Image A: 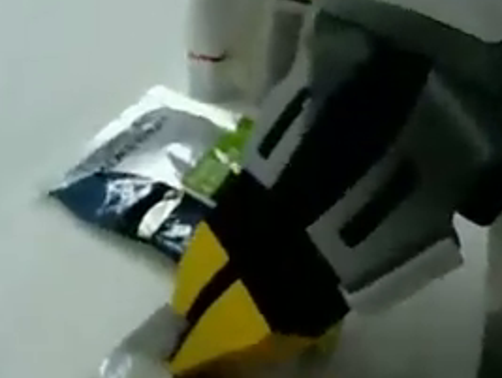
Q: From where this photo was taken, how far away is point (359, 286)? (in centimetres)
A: 9.1 cm
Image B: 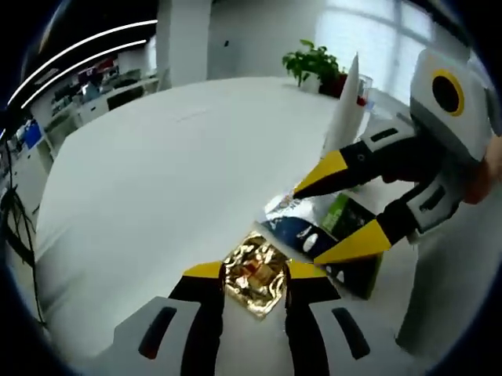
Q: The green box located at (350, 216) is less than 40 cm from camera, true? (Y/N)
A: Y
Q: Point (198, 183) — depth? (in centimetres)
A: 22.0 cm
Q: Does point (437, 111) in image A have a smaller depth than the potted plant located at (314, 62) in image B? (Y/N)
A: Y
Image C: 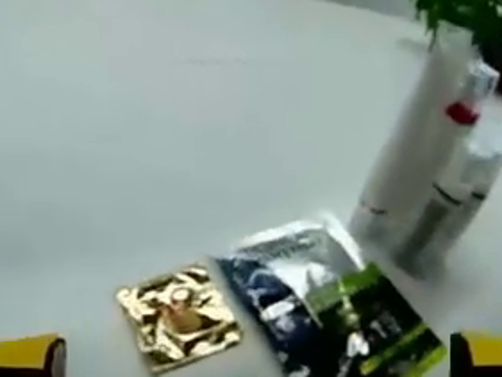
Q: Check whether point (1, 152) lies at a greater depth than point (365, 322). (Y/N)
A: Y
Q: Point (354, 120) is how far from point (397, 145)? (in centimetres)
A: 25.0 cm
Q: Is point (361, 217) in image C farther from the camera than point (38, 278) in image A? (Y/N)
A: Y
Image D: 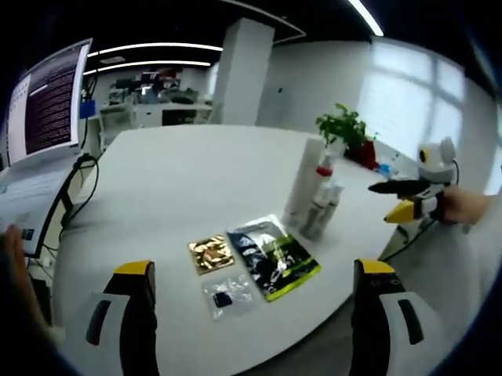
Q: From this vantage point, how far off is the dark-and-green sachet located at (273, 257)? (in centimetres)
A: 26.8 cm
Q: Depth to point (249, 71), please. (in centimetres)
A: 245.6 cm
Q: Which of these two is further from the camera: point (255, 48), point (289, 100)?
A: Point (289, 100)
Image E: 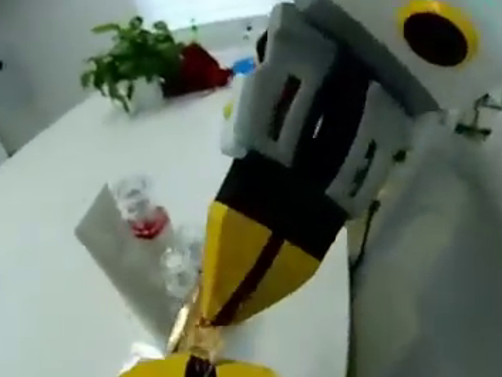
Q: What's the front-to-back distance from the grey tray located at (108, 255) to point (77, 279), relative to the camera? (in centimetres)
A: 17.5 cm
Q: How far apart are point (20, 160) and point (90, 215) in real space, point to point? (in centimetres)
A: 103.1 cm
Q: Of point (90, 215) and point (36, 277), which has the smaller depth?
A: Point (90, 215)
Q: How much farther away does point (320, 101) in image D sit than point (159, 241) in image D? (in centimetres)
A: 223.8 cm
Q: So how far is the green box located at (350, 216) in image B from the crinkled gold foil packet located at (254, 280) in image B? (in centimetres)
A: 14.4 cm
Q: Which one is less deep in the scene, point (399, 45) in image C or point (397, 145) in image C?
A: Point (397, 145) in image C
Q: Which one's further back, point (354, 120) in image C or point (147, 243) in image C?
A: Point (354, 120) in image C
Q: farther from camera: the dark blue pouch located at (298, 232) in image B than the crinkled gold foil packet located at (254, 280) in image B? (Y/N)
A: Y
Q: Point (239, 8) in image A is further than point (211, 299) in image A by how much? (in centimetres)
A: 11.2 cm
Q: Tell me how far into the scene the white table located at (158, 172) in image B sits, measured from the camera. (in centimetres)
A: 22.9 cm
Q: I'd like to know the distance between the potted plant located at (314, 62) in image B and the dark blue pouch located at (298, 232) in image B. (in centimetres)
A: 95.4 cm
